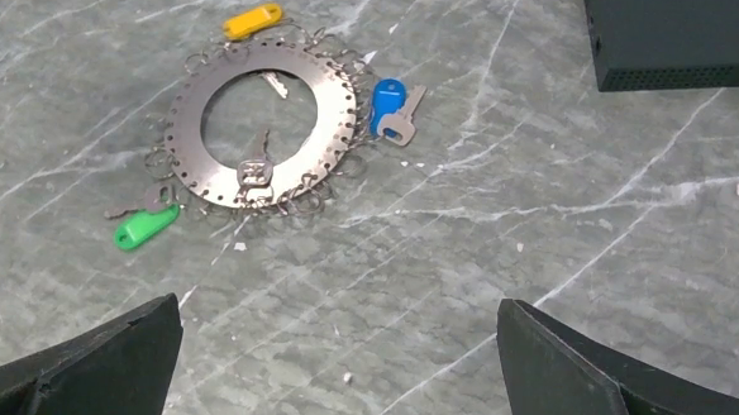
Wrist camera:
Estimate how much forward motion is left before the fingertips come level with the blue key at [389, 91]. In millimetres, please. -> The blue key at [389, 91] is 248 mm ahead.
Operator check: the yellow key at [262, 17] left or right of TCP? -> Pretty sure it's left.
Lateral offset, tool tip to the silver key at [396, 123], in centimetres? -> Roughly 3 cm right.
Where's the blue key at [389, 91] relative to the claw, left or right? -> I'm going with right.
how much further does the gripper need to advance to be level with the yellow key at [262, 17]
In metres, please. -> 0.33 m ahead.
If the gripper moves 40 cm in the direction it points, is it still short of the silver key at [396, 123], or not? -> no
